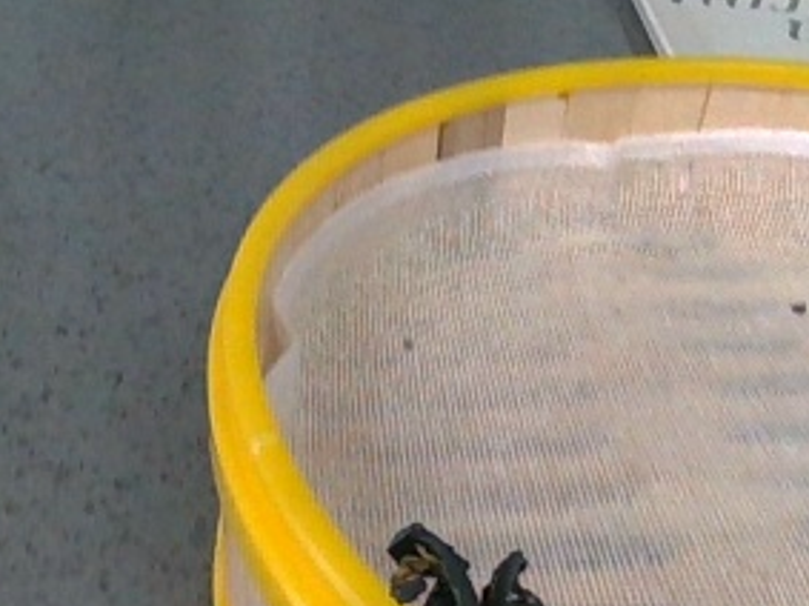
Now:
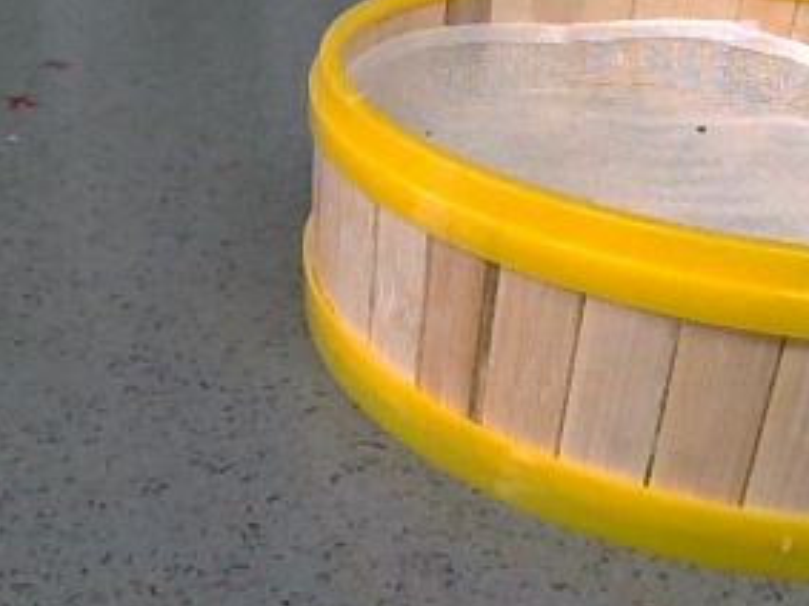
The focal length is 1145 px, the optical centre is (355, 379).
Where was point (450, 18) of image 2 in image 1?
[445, 149]
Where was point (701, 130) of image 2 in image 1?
[799, 309]
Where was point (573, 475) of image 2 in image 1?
out of view
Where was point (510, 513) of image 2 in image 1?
out of view
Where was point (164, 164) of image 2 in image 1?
[58, 320]
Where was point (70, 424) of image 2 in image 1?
out of view
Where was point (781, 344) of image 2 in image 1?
out of view
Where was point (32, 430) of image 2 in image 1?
out of view
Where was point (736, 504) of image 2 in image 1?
out of view
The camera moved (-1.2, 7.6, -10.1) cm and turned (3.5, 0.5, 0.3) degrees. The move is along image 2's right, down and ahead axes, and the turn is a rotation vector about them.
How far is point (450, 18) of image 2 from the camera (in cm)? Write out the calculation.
Same point in image 1: (445, 149)
Lens distortion: small
Without the rotation = (445, 149) rotated by (-3.5, -0.5, -0.3) degrees = (433, 221)
Shift in y = 221 - 18 = 203 px
Pixels from centre = 221 - 379 = -158 px
Depth = (focal length * move down - pixels from centre * move ahead) / shift = (1145 * 7.6 - (-158) * (-10.1)) / 203 = (8702 - 1595.8) / 203 = 7106.2 / 203 = 35.0 cm
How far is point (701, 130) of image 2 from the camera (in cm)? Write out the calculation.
Same point in image 1: (799, 309)
Lens distortion: small
Without the rotation = (799, 309) rotated by (-3.5, -0.5, -0.3) degrees = (787, 377)
Shift in y = 377 - 130 = 247 px
Pixels from centre = 377 - 379 = -2 px
Depth = (focal length * move down - pixels from centre * move ahead) / shift = (1145 * 7.6 - (-2) * (-10.1)) / 247 = (8702 - 20.2) / 247 = 8681.8 / 247 = 35.1 cm
